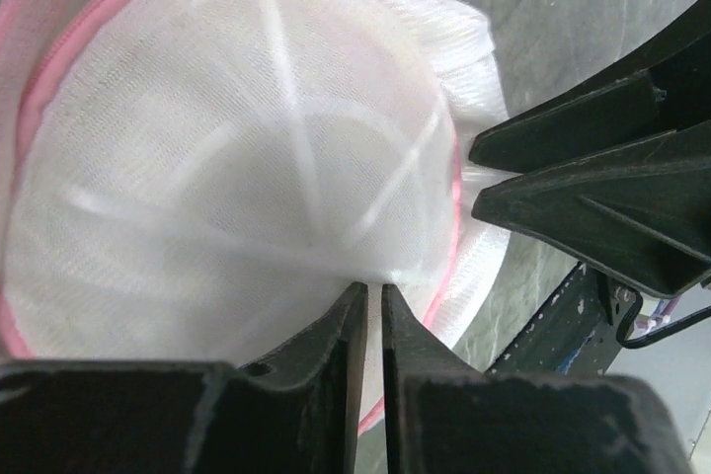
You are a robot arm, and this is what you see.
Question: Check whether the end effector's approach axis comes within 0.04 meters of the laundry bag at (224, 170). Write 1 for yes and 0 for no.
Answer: 0

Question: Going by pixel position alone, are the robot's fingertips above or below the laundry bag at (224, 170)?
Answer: below

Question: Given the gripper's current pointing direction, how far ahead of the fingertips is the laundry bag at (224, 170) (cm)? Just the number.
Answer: 1.9

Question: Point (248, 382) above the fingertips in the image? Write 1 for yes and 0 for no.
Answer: 0

